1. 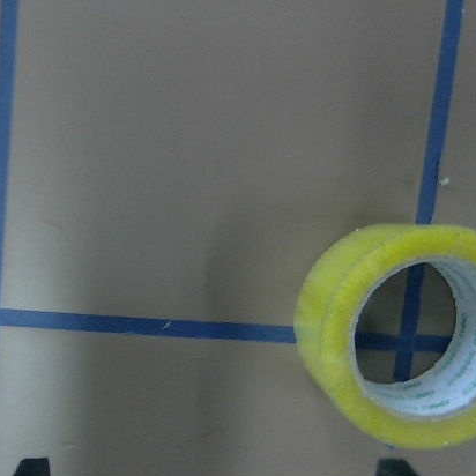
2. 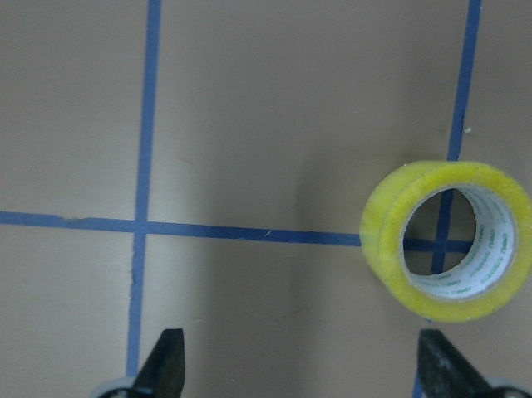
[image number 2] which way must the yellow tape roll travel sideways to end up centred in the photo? Left.
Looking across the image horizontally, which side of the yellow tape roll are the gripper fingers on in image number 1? Left.
